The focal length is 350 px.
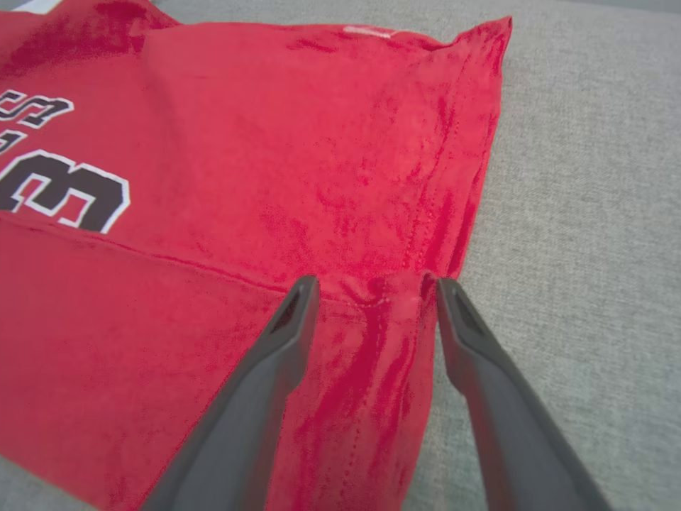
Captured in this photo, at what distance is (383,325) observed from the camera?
0.116 meters

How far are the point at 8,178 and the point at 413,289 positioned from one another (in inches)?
8.15

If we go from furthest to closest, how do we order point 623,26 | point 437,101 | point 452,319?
point 623,26 > point 437,101 > point 452,319

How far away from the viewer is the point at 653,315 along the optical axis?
0.110 meters

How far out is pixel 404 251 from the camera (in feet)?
0.422

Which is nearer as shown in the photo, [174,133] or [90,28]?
[174,133]

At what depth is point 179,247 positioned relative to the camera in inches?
5.69

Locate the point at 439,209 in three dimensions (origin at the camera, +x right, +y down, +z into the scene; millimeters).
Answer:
(38, -18, 133)

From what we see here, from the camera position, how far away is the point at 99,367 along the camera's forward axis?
12.8cm

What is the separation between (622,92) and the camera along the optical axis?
15.7 centimetres

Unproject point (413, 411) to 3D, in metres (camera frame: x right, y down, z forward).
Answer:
(0.023, 0.049, 0.107)

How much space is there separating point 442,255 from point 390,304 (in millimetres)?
27

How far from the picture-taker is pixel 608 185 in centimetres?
13.4

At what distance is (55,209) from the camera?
0.163 meters

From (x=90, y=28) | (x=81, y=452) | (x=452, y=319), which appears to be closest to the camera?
(x=452, y=319)

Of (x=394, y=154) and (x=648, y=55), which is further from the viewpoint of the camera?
(x=648, y=55)

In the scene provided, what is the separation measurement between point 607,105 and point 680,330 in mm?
108

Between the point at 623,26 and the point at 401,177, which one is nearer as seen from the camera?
the point at 401,177

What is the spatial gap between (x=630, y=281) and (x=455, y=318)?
79 mm

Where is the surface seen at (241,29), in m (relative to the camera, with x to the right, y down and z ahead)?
(-0.058, -0.132, 0.204)

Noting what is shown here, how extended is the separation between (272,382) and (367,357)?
1.82 inches

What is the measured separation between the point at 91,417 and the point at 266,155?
0.118m

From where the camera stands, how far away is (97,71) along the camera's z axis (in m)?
0.211
